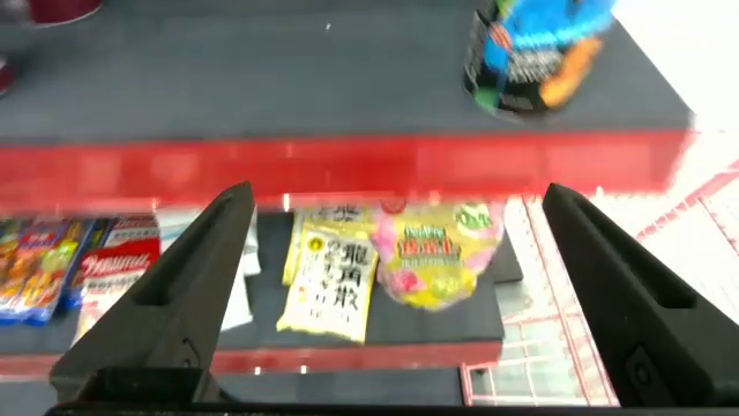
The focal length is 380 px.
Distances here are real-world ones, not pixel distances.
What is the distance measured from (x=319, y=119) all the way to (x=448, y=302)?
0.417 m

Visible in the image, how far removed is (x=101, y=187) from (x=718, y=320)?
0.278 m

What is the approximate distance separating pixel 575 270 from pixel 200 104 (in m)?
0.226

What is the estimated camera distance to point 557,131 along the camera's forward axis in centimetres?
21.2

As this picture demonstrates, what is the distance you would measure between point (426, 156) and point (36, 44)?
1.024 feet

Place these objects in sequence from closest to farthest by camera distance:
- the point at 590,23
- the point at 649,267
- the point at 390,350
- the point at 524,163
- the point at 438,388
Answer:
the point at 649,267, the point at 590,23, the point at 524,163, the point at 390,350, the point at 438,388

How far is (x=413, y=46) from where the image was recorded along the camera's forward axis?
0.888 ft

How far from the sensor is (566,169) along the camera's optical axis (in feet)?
0.732

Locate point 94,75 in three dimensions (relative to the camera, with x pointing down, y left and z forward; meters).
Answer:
(-0.092, 0.186, 0.265)

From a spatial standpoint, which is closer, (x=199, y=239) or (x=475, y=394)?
(x=199, y=239)

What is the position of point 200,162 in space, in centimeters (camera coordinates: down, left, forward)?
(-2.7, 9.4, 22.3)

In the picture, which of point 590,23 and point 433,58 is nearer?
point 590,23

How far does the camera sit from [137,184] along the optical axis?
0.230 metres

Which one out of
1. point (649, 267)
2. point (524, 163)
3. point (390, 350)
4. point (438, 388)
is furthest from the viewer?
point (438, 388)

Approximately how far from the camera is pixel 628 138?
21.3cm

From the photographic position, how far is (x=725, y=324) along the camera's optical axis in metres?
0.071

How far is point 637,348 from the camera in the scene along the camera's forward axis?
0.260 feet

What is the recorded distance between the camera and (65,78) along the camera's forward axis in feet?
0.868

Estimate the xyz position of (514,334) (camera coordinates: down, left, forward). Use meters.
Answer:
(0.336, -0.406, 1.011)

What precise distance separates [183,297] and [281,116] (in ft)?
0.547

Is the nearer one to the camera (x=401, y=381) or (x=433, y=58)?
(x=433, y=58)

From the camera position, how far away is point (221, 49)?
11.00 inches

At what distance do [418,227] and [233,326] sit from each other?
0.316 m
